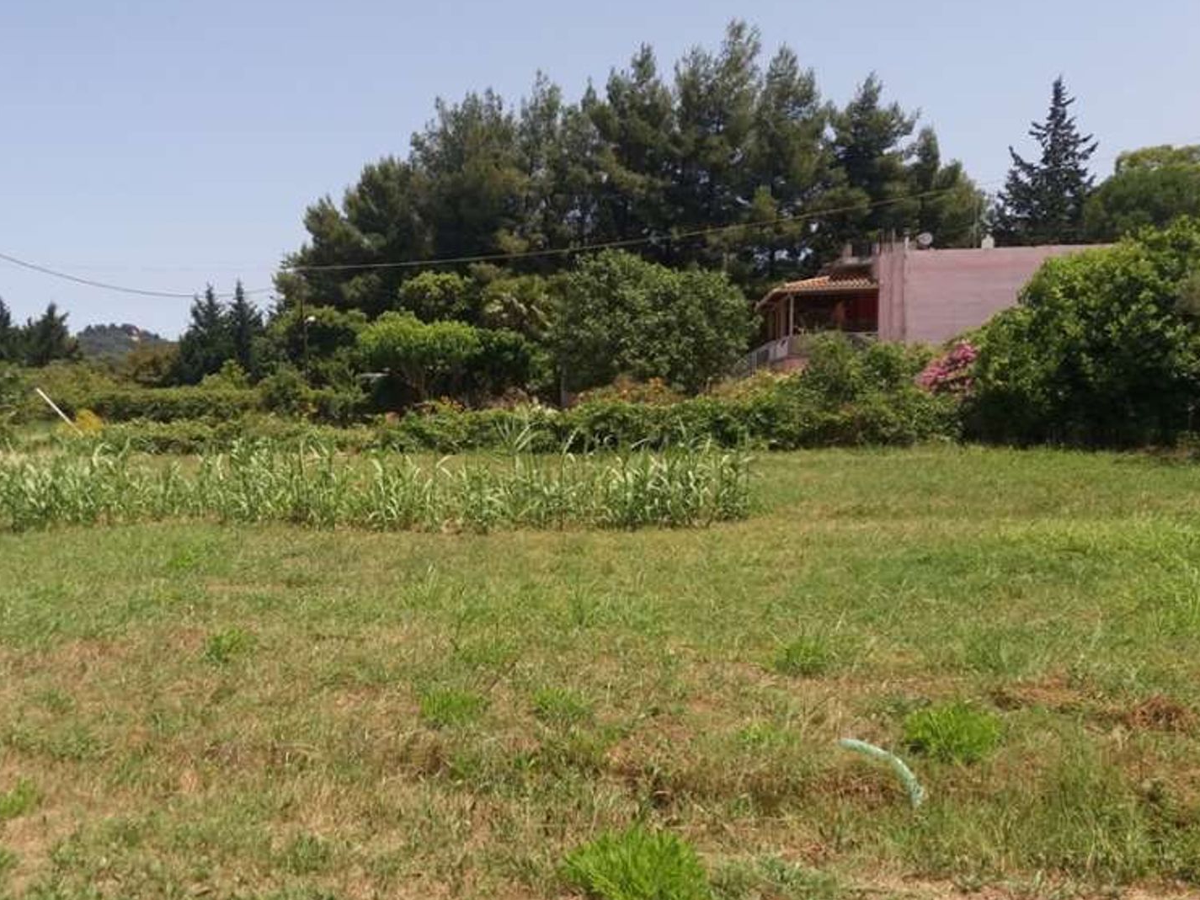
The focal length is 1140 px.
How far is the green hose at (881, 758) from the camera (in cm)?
401.2
